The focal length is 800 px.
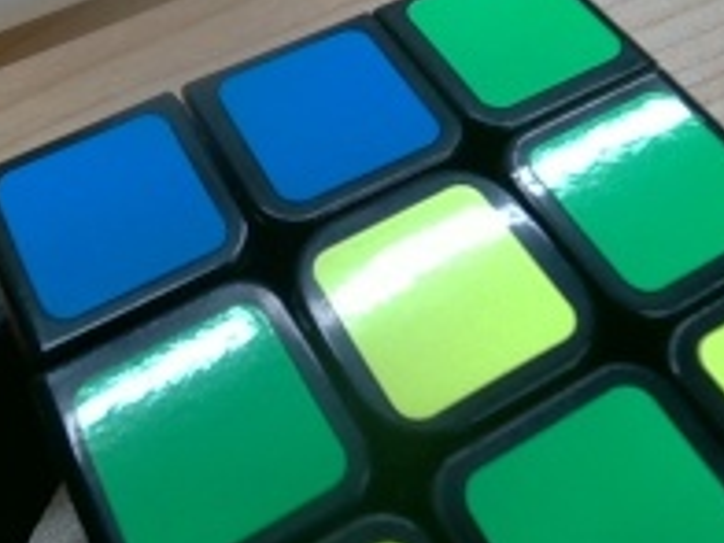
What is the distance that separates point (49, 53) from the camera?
14.0 centimetres

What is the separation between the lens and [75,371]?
0.170 ft

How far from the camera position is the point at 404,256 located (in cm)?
5.7

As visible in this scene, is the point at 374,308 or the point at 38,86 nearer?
the point at 374,308

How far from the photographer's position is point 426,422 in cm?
5.2

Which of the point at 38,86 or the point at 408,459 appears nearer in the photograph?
the point at 408,459

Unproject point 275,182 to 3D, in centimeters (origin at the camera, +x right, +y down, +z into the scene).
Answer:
(-0.6, -0.7, 5.9)

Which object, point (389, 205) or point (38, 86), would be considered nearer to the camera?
point (389, 205)

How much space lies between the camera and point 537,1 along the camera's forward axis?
0.068 meters

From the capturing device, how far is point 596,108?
0.064m

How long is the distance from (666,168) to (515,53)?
1.5 cm

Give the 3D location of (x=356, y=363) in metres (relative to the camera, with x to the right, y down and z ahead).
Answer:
(0.000, 0.006, 0.053)

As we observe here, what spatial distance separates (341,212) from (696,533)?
31 mm

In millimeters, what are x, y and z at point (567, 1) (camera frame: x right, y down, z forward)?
(17, -23, 69)

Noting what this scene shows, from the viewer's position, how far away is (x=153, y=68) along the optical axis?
5.51 inches

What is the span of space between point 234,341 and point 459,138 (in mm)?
24

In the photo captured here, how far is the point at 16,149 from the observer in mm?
131

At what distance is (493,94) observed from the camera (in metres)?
0.063
